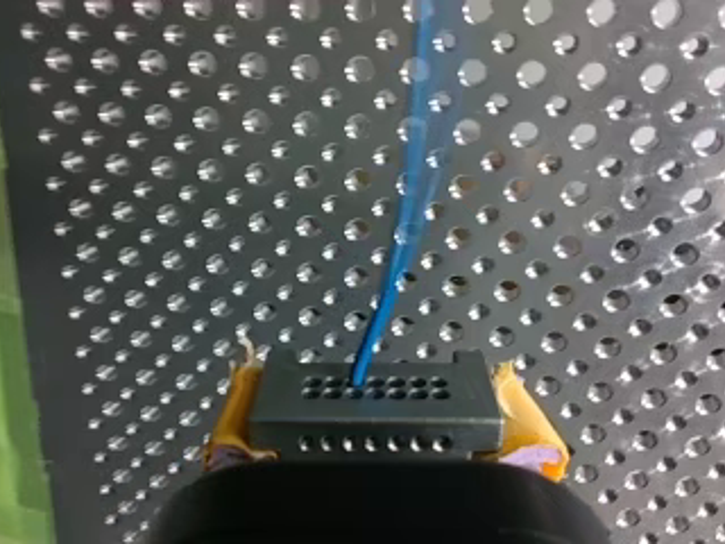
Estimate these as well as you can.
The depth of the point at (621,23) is 22.4 cm.
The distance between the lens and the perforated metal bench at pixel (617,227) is 24.8 cm.
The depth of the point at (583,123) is 23.7 cm.
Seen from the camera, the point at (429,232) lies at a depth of 26.3 cm.
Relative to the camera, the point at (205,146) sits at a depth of 26.9 cm.
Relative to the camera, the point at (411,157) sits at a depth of 25.4 cm.
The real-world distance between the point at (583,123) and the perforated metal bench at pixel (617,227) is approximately 4.0 cm.
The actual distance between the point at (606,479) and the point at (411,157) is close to 15.9 cm.
